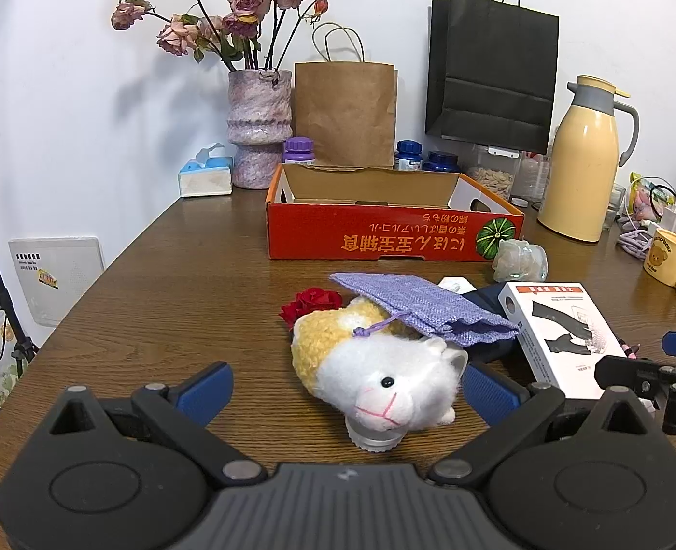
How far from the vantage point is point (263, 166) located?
66.9cm

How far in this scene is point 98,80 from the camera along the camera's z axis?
639mm

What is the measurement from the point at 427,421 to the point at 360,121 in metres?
0.62

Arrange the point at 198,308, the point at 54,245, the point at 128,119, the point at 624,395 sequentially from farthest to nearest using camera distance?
1. the point at 54,245
2. the point at 128,119
3. the point at 198,308
4. the point at 624,395

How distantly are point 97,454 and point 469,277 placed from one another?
40.9 centimetres

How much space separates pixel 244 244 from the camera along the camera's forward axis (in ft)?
1.50

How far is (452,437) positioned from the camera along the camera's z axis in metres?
0.21

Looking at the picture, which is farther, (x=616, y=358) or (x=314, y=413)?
(x=314, y=413)

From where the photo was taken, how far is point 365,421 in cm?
16.2

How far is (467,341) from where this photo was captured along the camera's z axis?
21.5cm

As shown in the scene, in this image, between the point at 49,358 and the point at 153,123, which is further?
the point at 153,123

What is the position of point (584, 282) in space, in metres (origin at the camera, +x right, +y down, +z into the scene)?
(0.342, 0.011, 0.417)

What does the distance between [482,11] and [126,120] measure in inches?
32.36

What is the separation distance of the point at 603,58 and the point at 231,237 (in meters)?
1.01

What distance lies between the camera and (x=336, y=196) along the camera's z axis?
24.23 inches

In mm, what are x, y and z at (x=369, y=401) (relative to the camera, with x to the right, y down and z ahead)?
(15, 60, 164)

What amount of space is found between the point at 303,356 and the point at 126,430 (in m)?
0.14

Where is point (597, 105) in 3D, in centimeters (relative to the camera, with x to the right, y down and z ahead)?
(45.9, -30.4, 46.7)

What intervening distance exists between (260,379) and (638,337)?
408 millimetres

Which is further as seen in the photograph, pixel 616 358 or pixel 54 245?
pixel 54 245

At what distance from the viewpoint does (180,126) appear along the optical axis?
72.1cm

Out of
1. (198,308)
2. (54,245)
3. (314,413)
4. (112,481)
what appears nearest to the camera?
(112,481)

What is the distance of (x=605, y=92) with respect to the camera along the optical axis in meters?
0.45
